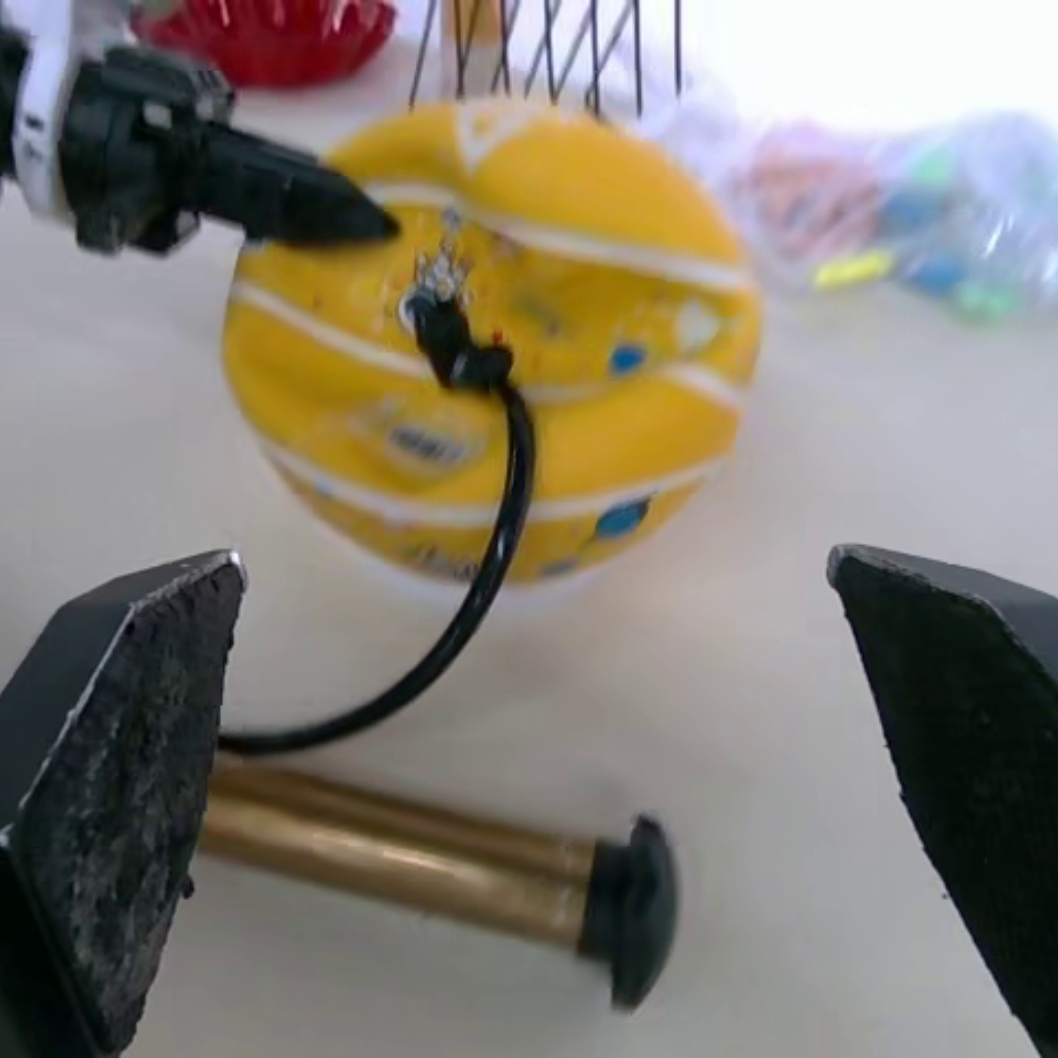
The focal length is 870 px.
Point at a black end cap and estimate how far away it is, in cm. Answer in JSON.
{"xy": [633, 893], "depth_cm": 23.3}
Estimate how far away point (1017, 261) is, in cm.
45.6
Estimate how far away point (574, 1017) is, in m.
0.23
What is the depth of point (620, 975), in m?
0.23
